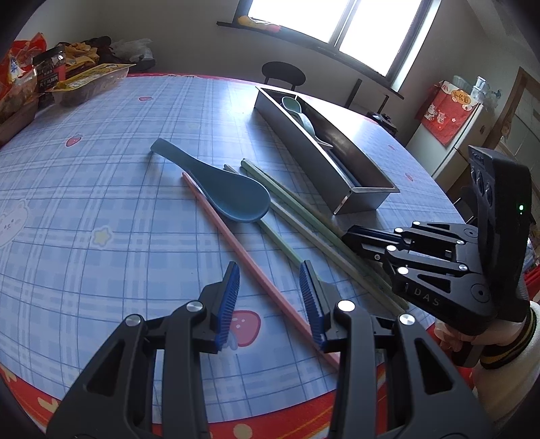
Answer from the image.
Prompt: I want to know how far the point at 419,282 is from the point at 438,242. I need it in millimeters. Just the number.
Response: 68

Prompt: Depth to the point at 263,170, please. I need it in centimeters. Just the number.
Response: 22.3

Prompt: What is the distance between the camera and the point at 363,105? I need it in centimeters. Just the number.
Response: 137.4

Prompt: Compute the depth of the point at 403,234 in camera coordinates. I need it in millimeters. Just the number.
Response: 158

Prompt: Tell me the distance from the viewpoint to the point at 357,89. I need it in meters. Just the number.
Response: 1.253

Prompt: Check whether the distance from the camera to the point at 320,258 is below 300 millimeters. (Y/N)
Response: Y

